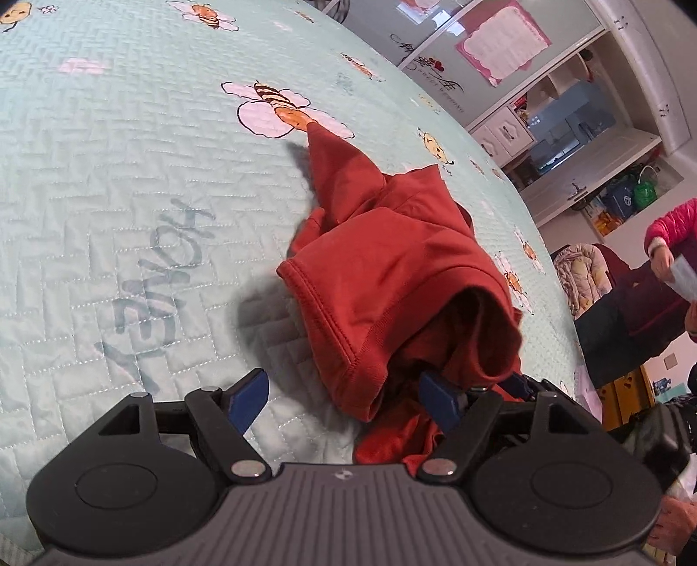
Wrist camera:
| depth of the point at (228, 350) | 17.1 cm |
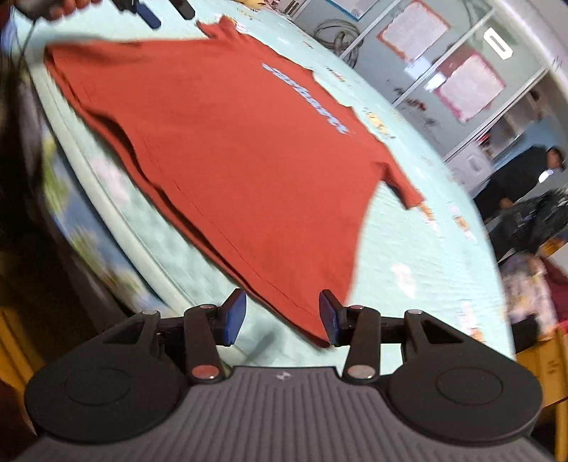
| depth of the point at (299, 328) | 18.6 cm |
